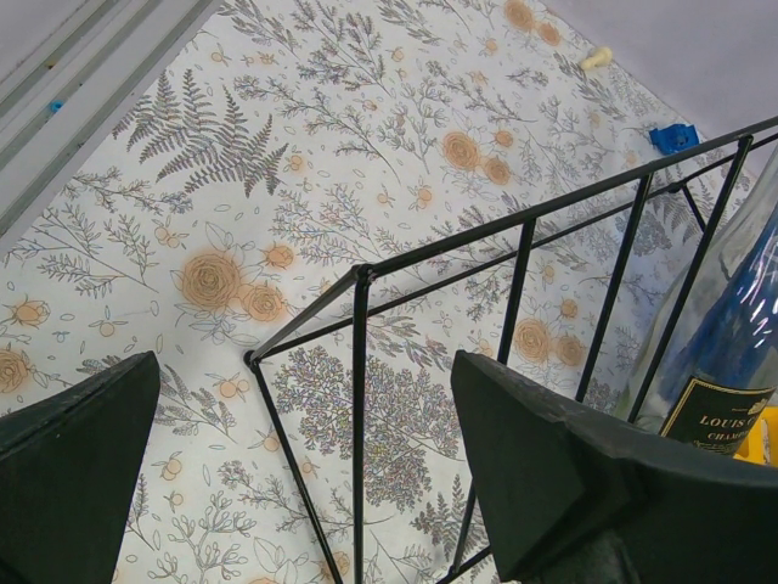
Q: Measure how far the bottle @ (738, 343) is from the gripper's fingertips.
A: roughly 331 mm
